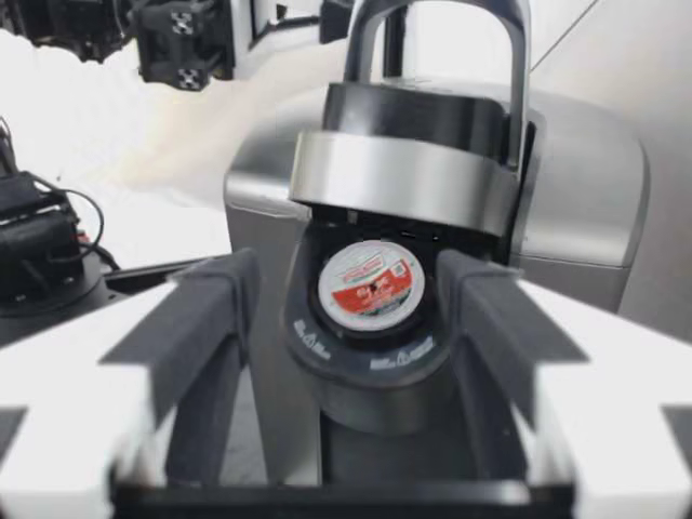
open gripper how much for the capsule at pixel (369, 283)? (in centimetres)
The capsule at pixel (369, 283): about 4.7 cm.
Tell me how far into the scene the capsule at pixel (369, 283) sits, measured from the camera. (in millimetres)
About 304 mm.
